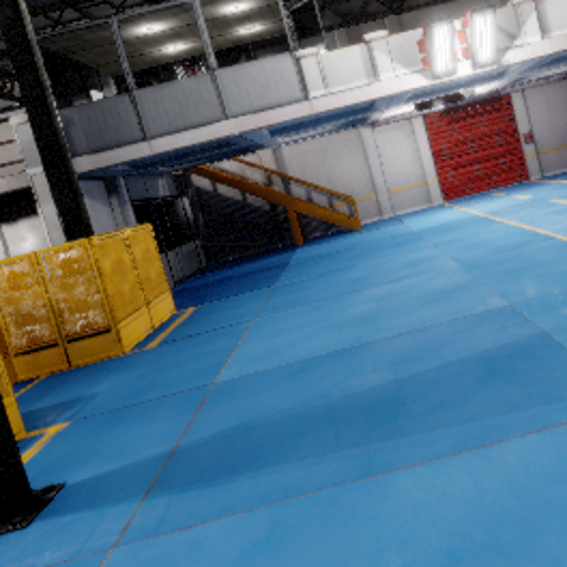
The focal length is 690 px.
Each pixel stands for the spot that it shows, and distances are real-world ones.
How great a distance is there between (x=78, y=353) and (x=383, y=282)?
5.83 meters

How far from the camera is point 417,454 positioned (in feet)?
17.2

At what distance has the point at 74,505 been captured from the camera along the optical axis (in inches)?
256

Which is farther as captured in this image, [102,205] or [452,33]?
[102,205]

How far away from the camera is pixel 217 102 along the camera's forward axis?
16.8 m

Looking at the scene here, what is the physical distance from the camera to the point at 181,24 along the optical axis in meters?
18.4

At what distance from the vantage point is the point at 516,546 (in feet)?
12.2

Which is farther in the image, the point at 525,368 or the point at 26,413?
the point at 26,413

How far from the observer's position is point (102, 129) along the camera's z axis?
56.4 ft

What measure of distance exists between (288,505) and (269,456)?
107 cm

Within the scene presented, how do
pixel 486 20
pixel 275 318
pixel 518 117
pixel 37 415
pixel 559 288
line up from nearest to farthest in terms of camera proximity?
pixel 559 288
pixel 37 415
pixel 275 318
pixel 486 20
pixel 518 117

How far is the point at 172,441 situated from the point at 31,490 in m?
1.32

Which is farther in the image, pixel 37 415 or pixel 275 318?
pixel 275 318

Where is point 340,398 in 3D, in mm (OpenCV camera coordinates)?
(635, 1153, 7124)

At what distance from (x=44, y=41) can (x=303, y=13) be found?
13177 millimetres

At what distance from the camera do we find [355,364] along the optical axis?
8.20m

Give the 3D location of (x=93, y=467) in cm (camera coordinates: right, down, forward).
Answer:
(-181, 180, 740)

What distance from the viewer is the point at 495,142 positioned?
2769 centimetres

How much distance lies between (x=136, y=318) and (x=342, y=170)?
15.8m

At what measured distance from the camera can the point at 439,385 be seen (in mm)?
6586

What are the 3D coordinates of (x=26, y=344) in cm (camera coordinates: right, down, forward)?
(-458, 106, 1370)

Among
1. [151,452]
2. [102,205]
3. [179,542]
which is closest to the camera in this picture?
[179,542]

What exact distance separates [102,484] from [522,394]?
12.9 feet
